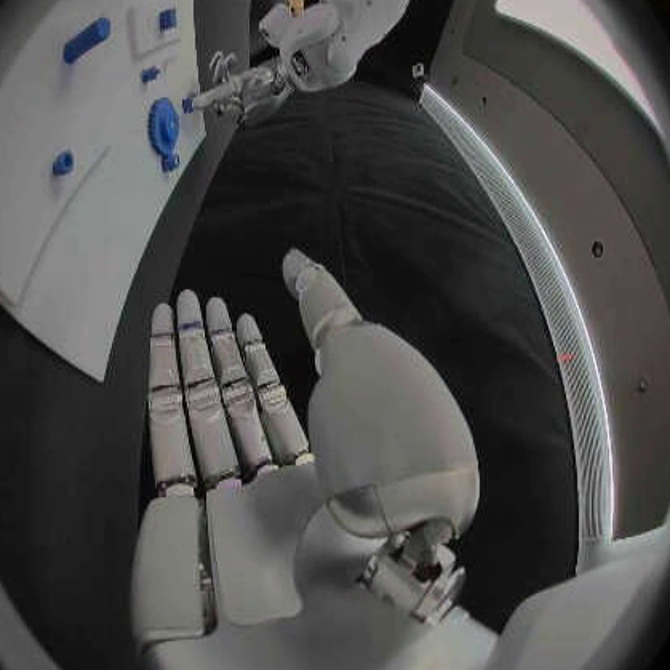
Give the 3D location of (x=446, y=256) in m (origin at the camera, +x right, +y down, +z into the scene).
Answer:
(0.507, -0.280, 0.874)

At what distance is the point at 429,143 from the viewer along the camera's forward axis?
1.318 meters

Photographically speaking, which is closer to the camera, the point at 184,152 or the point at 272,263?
the point at 184,152

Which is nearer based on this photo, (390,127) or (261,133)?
(261,133)

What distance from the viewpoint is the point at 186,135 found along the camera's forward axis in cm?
23.1

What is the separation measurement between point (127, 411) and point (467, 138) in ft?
7.536

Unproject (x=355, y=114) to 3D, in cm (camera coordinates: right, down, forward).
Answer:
(18.2, -129.7, 126.2)

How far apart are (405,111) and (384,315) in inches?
73.07

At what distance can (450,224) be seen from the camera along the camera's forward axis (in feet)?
3.174

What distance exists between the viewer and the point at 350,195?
2.894 feet

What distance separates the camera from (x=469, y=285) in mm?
846

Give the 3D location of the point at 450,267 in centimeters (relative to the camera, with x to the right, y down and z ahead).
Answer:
(50.7, -23.4, 85.3)

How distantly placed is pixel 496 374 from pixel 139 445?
1.057 m

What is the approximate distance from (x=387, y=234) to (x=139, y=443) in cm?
92.2

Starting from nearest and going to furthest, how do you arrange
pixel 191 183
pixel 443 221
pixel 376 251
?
1. pixel 191 183
2. pixel 376 251
3. pixel 443 221

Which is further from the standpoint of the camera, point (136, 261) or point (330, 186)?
point (330, 186)

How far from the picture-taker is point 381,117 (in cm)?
132.2

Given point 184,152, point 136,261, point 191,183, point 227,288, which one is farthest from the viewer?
point 227,288

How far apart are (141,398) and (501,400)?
41.26 inches

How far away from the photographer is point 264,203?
0.779 m

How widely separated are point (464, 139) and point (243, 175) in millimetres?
1790

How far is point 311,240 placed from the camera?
0.751 meters

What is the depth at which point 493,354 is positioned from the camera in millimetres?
753
